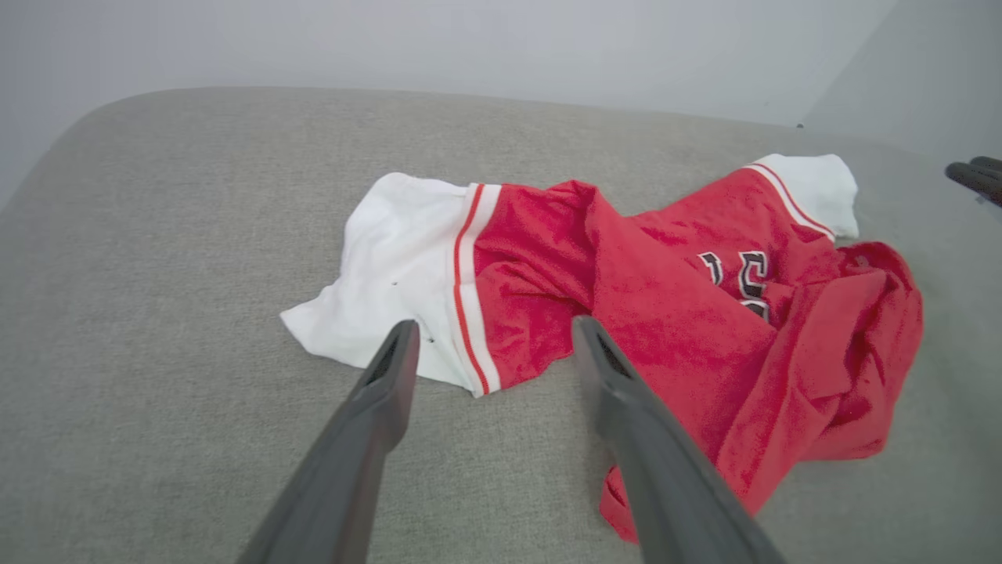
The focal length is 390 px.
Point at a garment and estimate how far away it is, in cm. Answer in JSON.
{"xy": [665, 312], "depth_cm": 21.3}
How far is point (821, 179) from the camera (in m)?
0.318
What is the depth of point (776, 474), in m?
0.183
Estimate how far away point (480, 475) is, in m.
0.192
